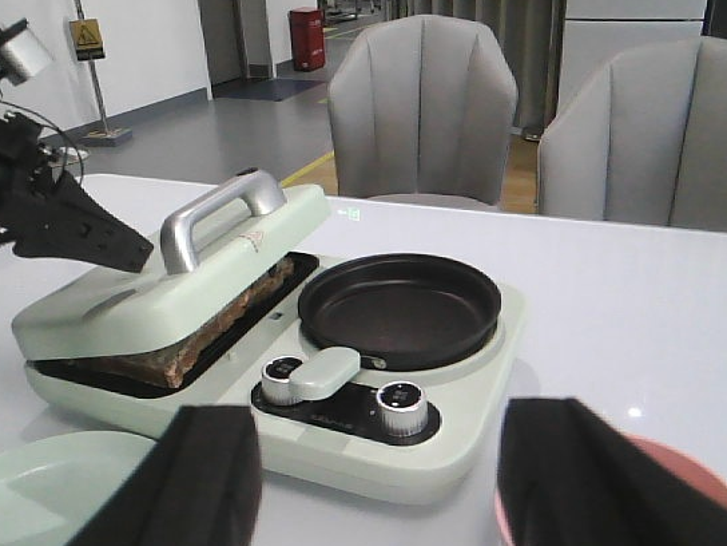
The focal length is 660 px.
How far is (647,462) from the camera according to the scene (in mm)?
77

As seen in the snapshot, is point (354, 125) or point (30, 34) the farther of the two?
point (354, 125)

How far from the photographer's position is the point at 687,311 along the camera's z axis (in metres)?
0.648

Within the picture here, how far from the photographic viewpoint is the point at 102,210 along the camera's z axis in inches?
15.45

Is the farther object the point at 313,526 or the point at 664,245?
the point at 664,245

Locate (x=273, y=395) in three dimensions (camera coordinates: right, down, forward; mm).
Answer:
(-60, 81, 438)

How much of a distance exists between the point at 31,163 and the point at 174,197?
663mm

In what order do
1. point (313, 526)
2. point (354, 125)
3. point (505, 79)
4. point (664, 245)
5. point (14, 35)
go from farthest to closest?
point (354, 125)
point (505, 79)
point (664, 245)
point (313, 526)
point (14, 35)

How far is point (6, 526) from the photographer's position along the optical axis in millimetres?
432

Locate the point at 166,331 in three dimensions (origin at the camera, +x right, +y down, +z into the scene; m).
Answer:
(-0.126, 0.037, 0.423)

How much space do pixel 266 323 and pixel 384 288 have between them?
114mm

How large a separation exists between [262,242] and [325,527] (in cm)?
21.3

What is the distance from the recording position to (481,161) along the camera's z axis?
171.6 cm

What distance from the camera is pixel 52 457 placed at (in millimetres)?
476

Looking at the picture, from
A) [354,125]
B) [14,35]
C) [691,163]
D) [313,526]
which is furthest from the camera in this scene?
[354,125]

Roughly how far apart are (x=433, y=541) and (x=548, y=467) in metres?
0.357

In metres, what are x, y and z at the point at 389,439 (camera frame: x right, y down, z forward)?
(0.016, 0.102, 0.406)

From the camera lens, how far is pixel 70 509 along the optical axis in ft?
1.450

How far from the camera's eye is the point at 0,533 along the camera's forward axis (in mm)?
428

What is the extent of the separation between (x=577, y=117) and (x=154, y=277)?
0.958 meters

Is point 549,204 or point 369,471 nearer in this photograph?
point 369,471

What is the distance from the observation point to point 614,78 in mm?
1213

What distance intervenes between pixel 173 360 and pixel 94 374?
7.1 centimetres
